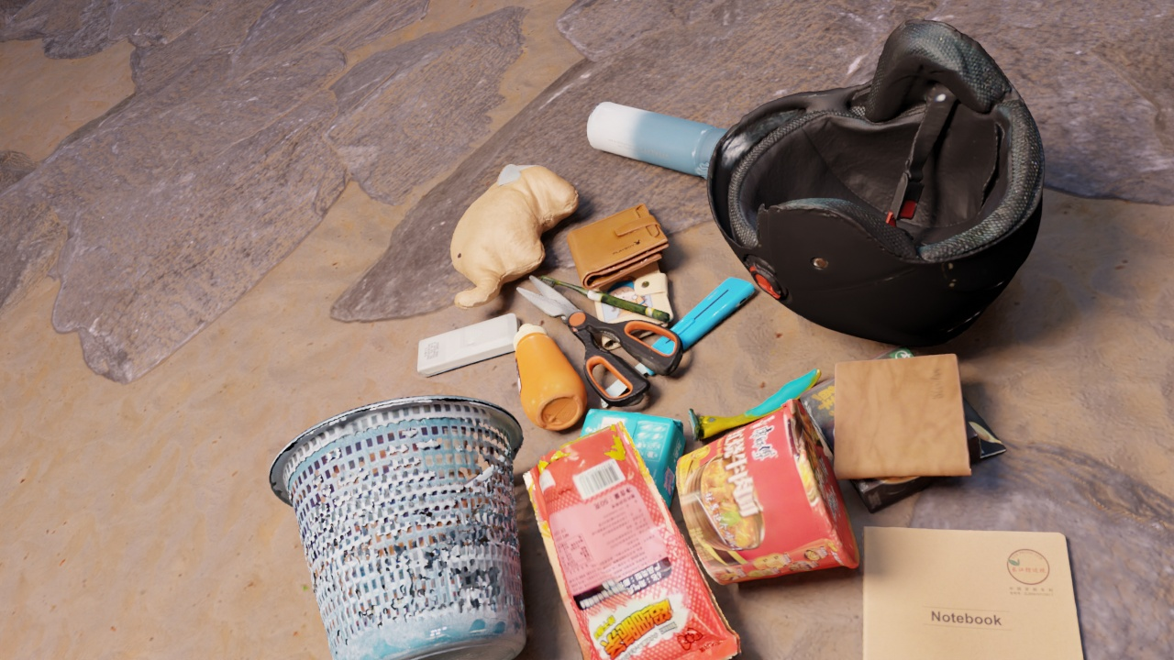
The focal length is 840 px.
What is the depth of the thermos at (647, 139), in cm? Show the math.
Edge pixels: (587, 119), (713, 153)
True span parallel to the image plane ≈ 16.2 cm
Span in the image = √((713 - 587)² + (153 - 119)²) = 131 px
Depth = focal length · true span / span in the image = 840 · 16.2 / 131 = 103.9 cm
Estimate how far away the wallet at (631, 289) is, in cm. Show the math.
Edge pixels: (593, 305), (672, 305)
True span parallel to the image plane ≈ 8.8 cm
Span in the image = 672 - 593 = 79 px
Depth = focal length · true span / span in the image = 840 · 8.8 / 79 = 93.6 cm
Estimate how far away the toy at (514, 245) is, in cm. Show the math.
Edge pixels: (548, 168), (456, 305)
True span parallel to the image plane ≈ 20.2 cm
Span in the image = √((548 - 456)² + (305 - 168)²) = 165 px
Depth = focal length · true span / span in the image = 840 · 20.2 / 165 = 102.8 cm
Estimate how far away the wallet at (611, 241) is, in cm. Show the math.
Edge pixels: (574, 265), (663, 231)
True span parallel to the image plane ≈ 10.9 cm
Span in the image = √((663 - 574)² + (265 - 231)²) = 95 px
Depth = focal length · true span / span in the image = 840 · 10.9 / 95 = 96.4 cm
